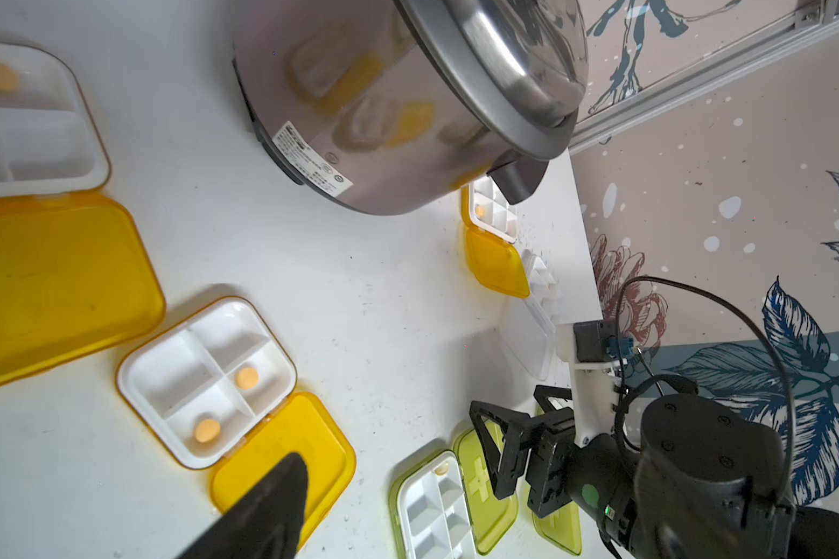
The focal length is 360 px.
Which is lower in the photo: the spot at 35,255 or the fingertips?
In the photo, the fingertips appear lower than the spot at 35,255.
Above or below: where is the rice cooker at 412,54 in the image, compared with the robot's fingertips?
The rice cooker at 412,54 appears above the robot's fingertips in the image.
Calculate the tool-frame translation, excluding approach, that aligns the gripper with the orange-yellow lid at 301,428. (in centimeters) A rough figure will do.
Shift 11 cm left and 11 cm down.
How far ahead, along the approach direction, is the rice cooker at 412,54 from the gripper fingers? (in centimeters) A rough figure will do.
Roughly 12 cm.
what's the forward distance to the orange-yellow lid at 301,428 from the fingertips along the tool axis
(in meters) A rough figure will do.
0.10 m more.
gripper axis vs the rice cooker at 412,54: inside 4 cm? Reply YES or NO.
NO
